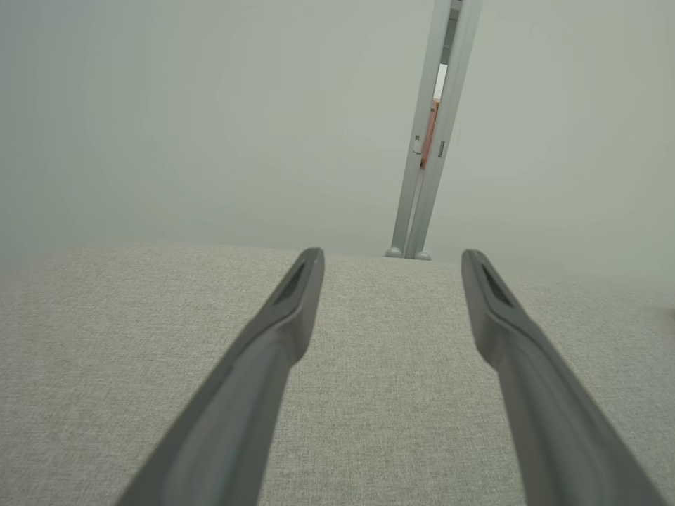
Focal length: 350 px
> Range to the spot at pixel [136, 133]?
27.4 in.
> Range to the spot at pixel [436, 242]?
31.2 in.
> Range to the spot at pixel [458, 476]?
8.4 in.
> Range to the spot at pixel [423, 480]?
8.3 in.
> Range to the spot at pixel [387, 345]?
12.2 in.
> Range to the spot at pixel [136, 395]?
10.0 in.
